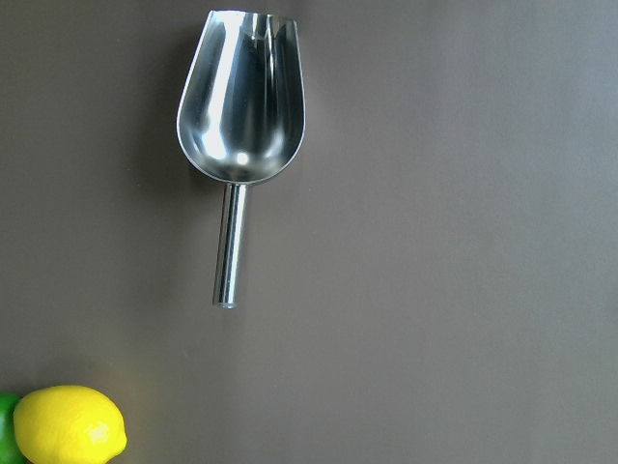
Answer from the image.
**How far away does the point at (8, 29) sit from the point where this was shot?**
Maybe 36.8 cm.

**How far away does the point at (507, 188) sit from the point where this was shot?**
Maybe 38.5 cm.

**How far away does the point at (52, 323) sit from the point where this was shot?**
Maybe 39.2 cm.

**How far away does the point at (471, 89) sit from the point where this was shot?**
Maybe 37.7 cm.

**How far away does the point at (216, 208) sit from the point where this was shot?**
Maybe 38.5 cm.

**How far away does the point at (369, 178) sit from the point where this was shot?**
Maybe 38.3 cm.

